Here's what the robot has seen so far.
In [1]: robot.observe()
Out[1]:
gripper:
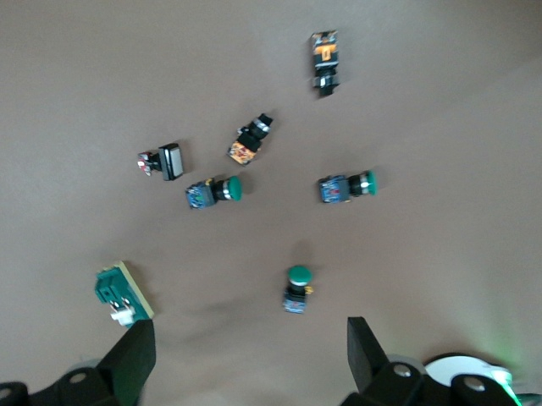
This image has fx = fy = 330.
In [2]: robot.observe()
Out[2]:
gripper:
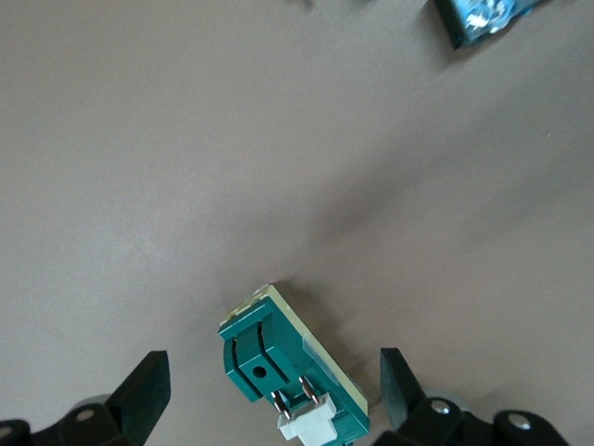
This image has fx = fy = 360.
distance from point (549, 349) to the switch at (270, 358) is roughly 7.5 inches
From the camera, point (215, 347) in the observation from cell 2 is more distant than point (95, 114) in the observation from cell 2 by 1.6 inches.
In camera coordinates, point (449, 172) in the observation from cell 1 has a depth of 19.0 inches.
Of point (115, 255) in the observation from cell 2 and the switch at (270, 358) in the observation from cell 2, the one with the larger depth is point (115, 255) in the observation from cell 2.
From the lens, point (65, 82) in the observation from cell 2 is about 9.0 inches away.
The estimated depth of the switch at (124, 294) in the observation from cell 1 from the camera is 21.8 inches.
